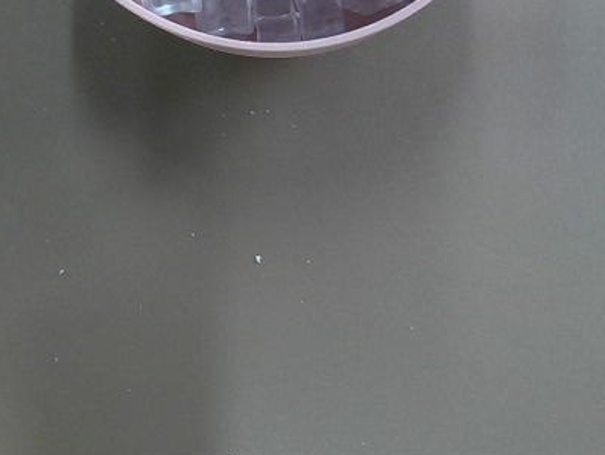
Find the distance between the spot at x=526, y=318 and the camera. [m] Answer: Approx. 0.358 m.
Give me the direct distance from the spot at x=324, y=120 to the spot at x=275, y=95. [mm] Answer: Approx. 28 mm.
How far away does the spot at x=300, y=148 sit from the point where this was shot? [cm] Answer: Approx. 35.6 cm.
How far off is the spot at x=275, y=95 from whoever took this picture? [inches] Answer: Approx. 14.0 in.
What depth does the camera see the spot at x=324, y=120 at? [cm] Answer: Approx. 35.6 cm.
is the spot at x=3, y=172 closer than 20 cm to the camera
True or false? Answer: False.
